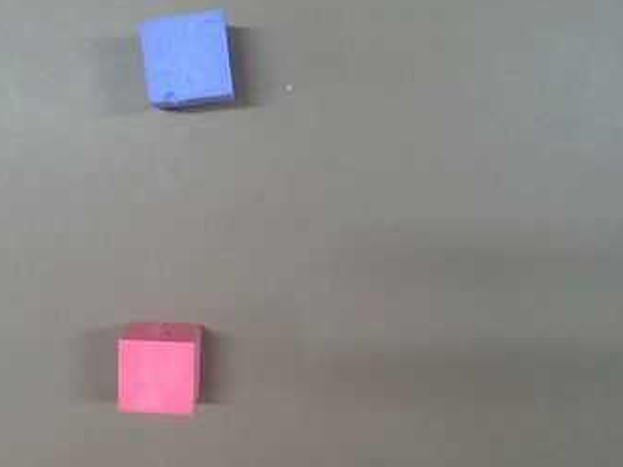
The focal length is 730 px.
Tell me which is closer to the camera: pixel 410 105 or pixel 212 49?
pixel 212 49

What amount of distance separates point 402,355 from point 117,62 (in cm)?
33.5

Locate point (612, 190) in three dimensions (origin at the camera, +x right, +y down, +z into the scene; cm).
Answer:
(23.7, -3.3, 62.2)

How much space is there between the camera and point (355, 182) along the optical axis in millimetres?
603

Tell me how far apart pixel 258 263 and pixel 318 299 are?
2.29 inches

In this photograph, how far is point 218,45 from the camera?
524 millimetres

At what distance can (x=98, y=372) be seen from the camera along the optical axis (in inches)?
23.65

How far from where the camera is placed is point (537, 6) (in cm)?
60.1

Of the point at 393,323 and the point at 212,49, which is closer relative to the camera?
the point at 212,49

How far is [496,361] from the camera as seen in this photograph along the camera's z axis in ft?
2.06

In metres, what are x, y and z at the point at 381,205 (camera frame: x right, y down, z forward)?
(0.055, -0.022, 0.607)

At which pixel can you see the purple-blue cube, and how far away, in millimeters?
[188,60], 523 millimeters

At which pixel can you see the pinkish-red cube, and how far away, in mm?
(160, 370), 545 mm

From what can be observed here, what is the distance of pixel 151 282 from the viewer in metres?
0.60

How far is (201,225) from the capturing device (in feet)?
1.95

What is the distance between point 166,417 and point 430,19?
15.28 inches

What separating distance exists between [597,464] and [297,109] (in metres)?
0.40

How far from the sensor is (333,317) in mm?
613

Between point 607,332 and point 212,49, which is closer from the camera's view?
point 212,49
